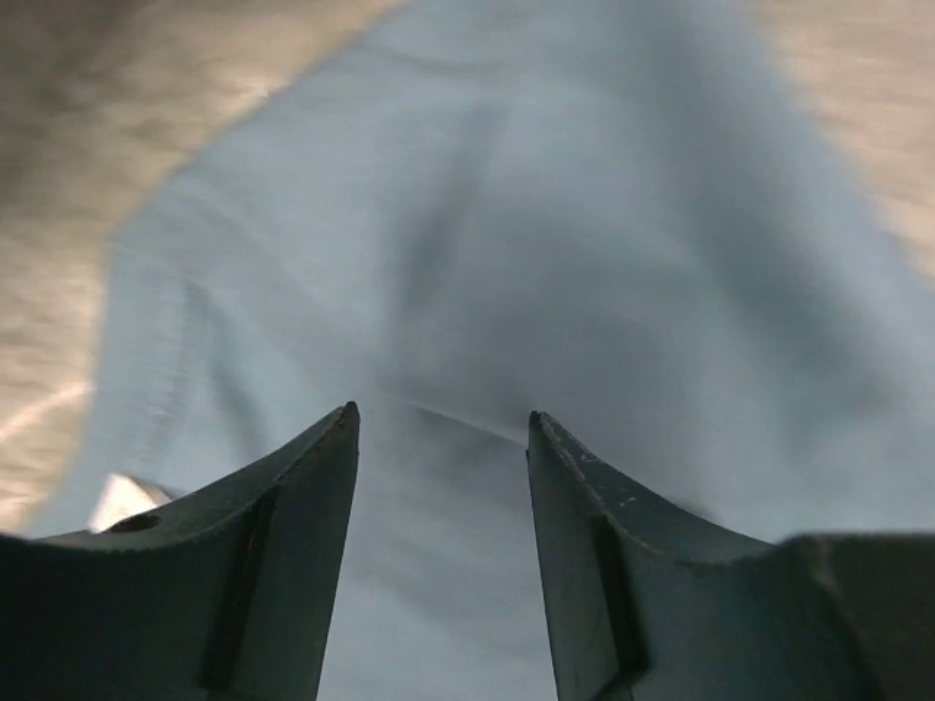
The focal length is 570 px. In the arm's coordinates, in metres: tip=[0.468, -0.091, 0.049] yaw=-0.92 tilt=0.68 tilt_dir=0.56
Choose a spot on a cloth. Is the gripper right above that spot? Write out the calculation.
Cloth: pixel (573, 211)
Spot straight below the gripper: (439, 385)
Error right in the picture: about 0.040 m
Error up in the picture: about 0.055 m
Picture right, in the arm's axes = (cos(yaw), sin(yaw)) = (cos(-0.92), sin(-0.92)) = (0.606, -0.796)
Picture up, in the arm's axes = (-sin(yaw), cos(yaw)) = (0.796, 0.606)
Move = error right * picture right + error up * picture up = 0.040 * (0.606, -0.796) + 0.055 * (0.796, 0.606) = (0.068, 0.001) m
Goal = tip + move = (0.468, -0.091) + (0.068, 0.001) = (0.536, -0.090) m
Length of the move = sqrt(0.068^2 + 0.001^2) = 0.068 m
Lined up (within 0.02 m)? 0.068 >= 0.02, so no
